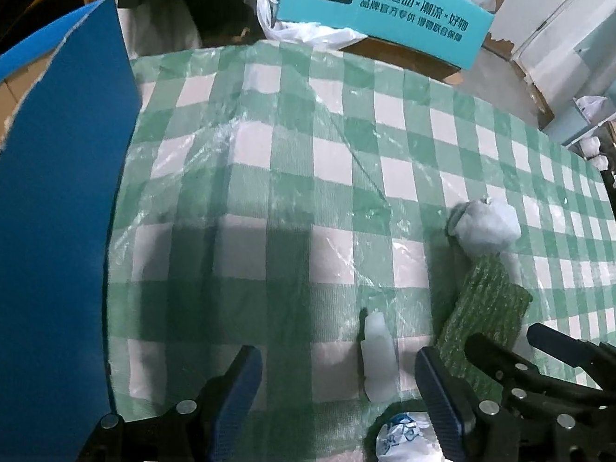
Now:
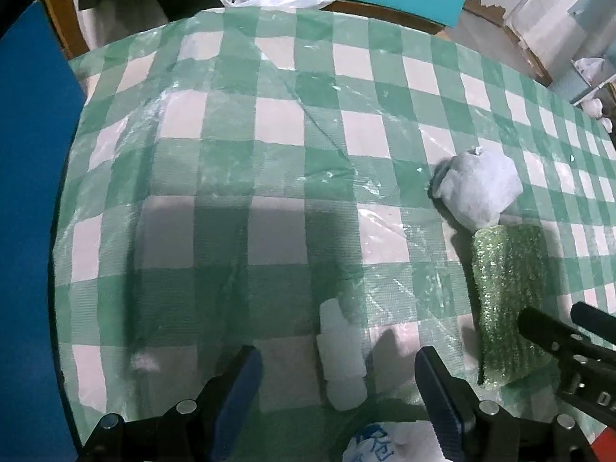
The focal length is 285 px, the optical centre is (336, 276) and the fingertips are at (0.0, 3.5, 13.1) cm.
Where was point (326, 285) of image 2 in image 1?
[366, 302]
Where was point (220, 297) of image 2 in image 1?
[286, 307]
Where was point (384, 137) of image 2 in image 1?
[413, 182]
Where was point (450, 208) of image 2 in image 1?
[462, 246]
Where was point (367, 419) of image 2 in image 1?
[395, 410]
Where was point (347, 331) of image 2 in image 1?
[386, 339]
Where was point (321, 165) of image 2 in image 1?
[365, 204]
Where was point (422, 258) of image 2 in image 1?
[439, 285]
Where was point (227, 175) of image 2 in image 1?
[292, 204]
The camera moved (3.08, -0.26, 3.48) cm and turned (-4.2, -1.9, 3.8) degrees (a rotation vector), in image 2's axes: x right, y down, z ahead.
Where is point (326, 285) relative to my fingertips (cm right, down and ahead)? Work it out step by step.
Same point in image 1: (366, 302)
Lens distortion: small
Corrected for the turn = (366, 302) rotated by (4.2, 1.9, -3.8) degrees = (376, 279)
Parallax in x = 376 − 326 = 50 px
Pixels from centre = 376 − 336 = 40 px
Depth = (focal length × move right − pixels from centre × move ahead) / parallax = (285 × 3.08 − 40 × 3.48) / 50 = (877.8 − 139.2) / 50 = 738.6 / 50 = 14.8 cm
Right of the camera = (x − centre x) × depth / focal length = (326 − 336) × 14.8 / 285 = -0.5 cm
Down from the camera = (y − centre y) × depth / focal length = (285 − 276) × 14.8 / 285 = 0.5 cm
From the fingertips = (right, down, depth) − fingertips = (-0.5, 0.5, 14.8) − (0.0, 3.5, 13.1) = (-0.5, -3.0, 1.7) cm
Between the fingers? no
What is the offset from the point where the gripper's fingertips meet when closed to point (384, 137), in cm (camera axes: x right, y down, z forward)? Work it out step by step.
Same point in image 1: (413, 182)
Lens distortion: significant, but it mostly cancels in the depth
Corrected for the turn = (413, 182) rotated by (4.2, 1.9, -3.8) degrees = (418, 152)
Parallax in x = 418 − 384 = 34 px
Pixels from centre = 418 − 336 = 82 px
Depth = (focal length × move right − pixels from centre × move ahead) / parallax = (285 × 3.08 − 82 × 3.48) / 34 = (877.8 − 285.36) / 34 = 592.44 / 34 = 17.4 cm
Right of the camera ≈ 3.2 cm
Down from the camera ≈ -9.3 cm
From the fingertips = (right, down, depth) − fingertips = (3.2, -9.3, 17.4) − (0.0, 3.5, 13.1) = (3.2, -12.8, 4.3) cm
Between the fingers? no
